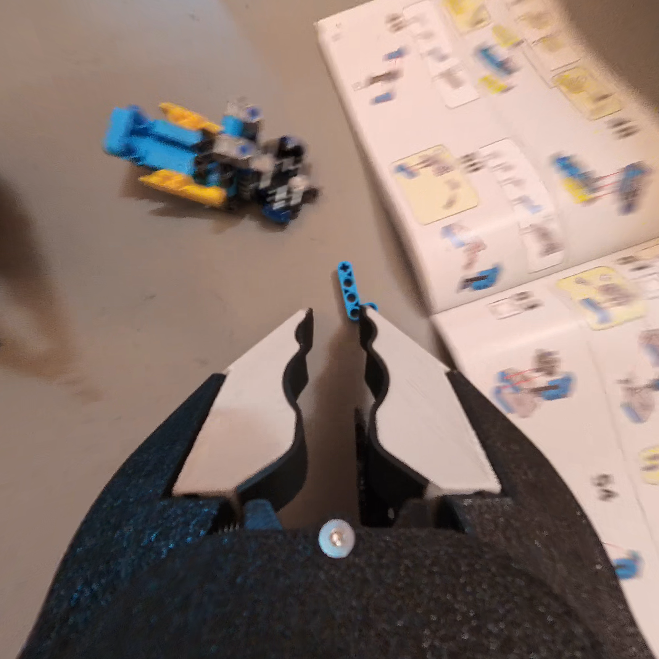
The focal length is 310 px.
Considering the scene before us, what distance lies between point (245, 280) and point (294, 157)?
0.069 metres

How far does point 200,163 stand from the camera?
15.7cm

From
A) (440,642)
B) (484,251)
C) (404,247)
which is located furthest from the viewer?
(404,247)

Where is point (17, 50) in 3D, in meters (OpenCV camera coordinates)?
(-0.193, -0.172, 0.205)

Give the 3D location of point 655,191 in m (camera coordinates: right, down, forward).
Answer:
(0.150, -0.063, 0.139)

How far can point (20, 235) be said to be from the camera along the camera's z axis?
0.187 m

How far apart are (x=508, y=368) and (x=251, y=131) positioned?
158mm

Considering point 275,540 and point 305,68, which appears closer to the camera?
point 275,540

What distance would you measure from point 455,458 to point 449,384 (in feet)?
0.084

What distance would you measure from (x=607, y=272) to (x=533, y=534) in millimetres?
150

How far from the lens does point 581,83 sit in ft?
0.519

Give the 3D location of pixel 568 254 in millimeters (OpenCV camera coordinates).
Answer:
(115, -36, 146)

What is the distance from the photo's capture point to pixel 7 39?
8.16 inches

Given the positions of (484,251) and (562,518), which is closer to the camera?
(562,518)

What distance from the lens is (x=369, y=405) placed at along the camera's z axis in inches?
6.14

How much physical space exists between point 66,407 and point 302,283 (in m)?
0.145

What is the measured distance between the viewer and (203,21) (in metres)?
0.197

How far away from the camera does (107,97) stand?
0.195 metres

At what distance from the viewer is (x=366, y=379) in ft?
0.385

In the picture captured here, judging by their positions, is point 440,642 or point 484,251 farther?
point 484,251

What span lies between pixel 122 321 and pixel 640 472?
270 mm

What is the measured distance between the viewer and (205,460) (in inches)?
2.69

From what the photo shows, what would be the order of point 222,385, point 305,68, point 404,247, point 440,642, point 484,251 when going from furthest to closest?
point 305,68
point 404,247
point 484,251
point 222,385
point 440,642
